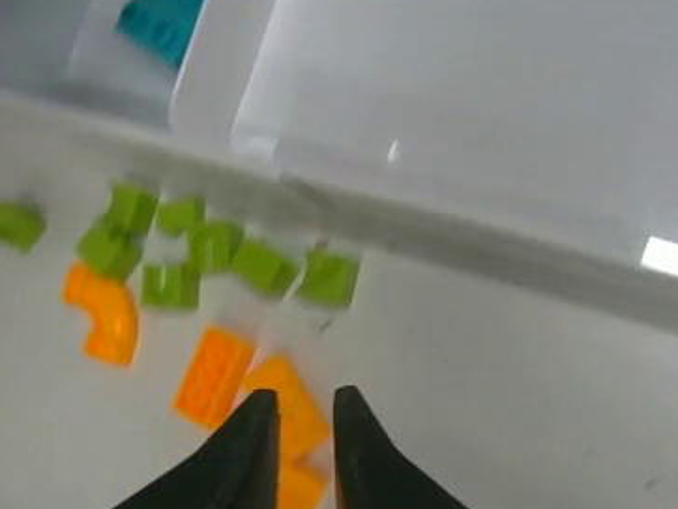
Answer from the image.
The real-world distance between the orange lego at (x=302, y=493) and pixel (x=545, y=66) is approximately 154 mm.
Measured in 3D, the distance from the tray at (x=517, y=60) to pixel (x=236, y=242) is 108 mm.
The range from the camera to the orange lego at (x=302, y=493) is 233 mm.
The camera sees the tray at (x=517, y=60) at a depth of 235 mm.
Pixel (x=323, y=407) lies at roughly 239 mm from the camera.
In the comparison between pixel (x=650, y=496) and pixel (x=122, y=169), the closer to the camera is pixel (x=650, y=496).
